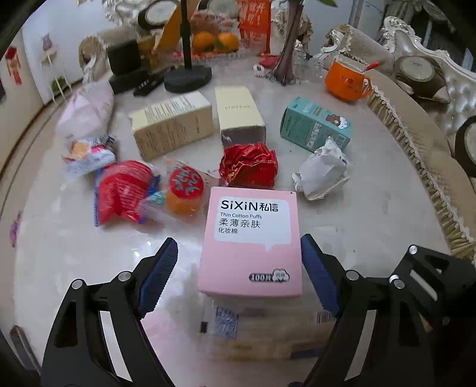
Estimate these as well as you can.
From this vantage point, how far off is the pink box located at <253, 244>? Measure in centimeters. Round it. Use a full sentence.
In camera coordinates, the pink box located at <253, 244> has a depth of 11 cm.
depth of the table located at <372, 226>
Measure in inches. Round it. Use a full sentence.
The table located at <372, 226> is at a depth of 7 in.
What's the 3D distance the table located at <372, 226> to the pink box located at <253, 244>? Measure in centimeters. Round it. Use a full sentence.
The table located at <372, 226> and the pink box located at <253, 244> sit about 16 cm from each other.
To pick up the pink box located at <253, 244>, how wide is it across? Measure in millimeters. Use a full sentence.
The estimated width of the pink box located at <253, 244> is 61 mm.
